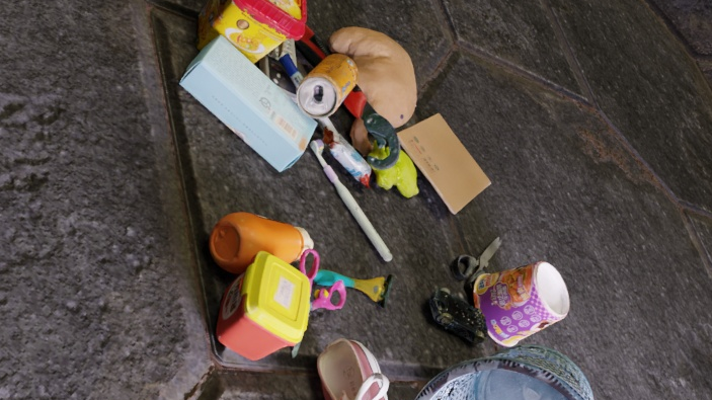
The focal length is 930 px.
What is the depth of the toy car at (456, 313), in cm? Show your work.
Edge pixels: (426, 301), (486, 334)
True size ≈ 9.1 cm
Size in the image = sqrt((486 - 426)^2 + (334 - 301)^2) = 68 px
Depth = focal length * true size / size in the image = 930 * 9.1 / 68 = 124.5 cm
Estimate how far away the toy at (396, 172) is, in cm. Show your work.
Edge pixels: (373, 144), (417, 194)
True size ≈ 9.5 cm
Size in the image = sqrt((417 - 373)^2 + (194 - 144)^2) = 67 px
Depth = focal length * true size / size in the image = 930 * 9.5 / 67 = 131.9 cm
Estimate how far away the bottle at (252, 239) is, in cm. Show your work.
Edge pixels: (210, 254), (308, 233)
True size ≈ 11.3 cm
Size in the image = sqrt((308 - 210)^2 + (254 - 233)^2) = 100 px
Depth = focal length * true size / size in the image = 930 * 11.3 / 100 = 105.1 cm
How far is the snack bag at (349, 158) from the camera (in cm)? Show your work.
Edge pixels: (320, 124), (370, 178)
True size ≈ 10.0 cm
Size in the image = sqrt((370 - 320)^2 + (178 - 124)^2) = 74 px
Depth = focal length * true size / size in the image = 930 * 10.0 / 74 = 125.7 cm
